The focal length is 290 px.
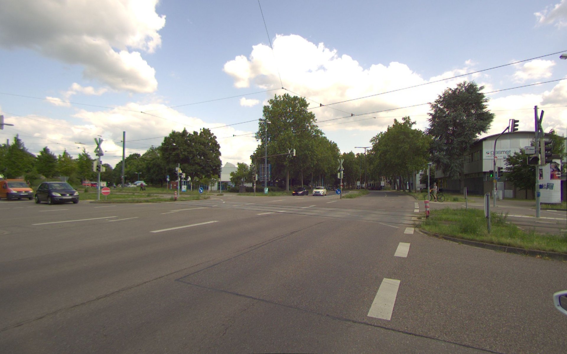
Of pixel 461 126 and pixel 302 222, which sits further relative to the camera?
pixel 461 126

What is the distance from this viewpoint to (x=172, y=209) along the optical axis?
14975mm

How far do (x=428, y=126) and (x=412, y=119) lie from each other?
8.02 metres

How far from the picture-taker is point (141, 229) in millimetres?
8537

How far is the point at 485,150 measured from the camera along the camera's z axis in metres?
45.6

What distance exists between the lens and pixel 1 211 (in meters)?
14.5

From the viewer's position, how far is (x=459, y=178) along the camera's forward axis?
49258 mm

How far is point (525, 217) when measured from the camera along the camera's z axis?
42.2 ft

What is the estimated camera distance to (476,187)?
4892 cm

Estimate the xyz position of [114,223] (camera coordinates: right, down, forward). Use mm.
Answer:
(-5794, 1428, 9822)

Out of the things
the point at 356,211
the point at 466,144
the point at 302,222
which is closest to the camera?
the point at 302,222

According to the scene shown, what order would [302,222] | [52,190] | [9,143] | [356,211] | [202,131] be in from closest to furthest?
[302,222], [356,211], [52,190], [9,143], [202,131]

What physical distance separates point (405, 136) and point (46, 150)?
60.8 m

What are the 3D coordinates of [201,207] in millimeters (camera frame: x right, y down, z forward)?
(-4685, 1508, 16162)

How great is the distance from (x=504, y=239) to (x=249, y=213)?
31.0 feet

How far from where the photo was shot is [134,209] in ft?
48.5

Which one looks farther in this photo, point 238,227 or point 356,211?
point 356,211

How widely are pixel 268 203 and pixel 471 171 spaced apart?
152 feet

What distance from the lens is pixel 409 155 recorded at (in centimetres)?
4893

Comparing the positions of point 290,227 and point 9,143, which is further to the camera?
point 9,143

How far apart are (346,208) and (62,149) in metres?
49.2

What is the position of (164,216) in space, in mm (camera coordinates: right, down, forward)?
(-4855, 1463, 11691)

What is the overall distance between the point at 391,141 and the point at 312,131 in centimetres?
1458
